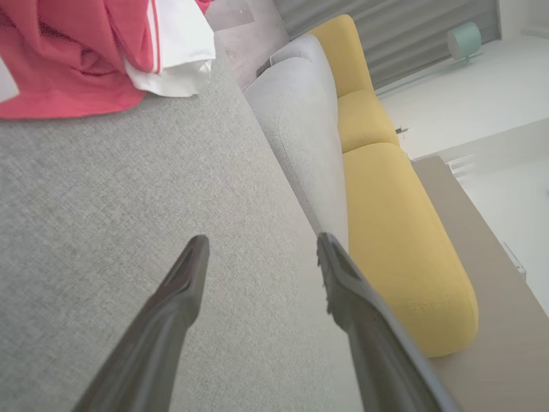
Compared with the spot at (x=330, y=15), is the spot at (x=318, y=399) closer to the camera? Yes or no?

Yes

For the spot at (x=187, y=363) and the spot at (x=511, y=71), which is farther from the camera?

The spot at (x=511, y=71) is further away.

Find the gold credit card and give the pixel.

I can't tell, because I don't see any gold credit card.

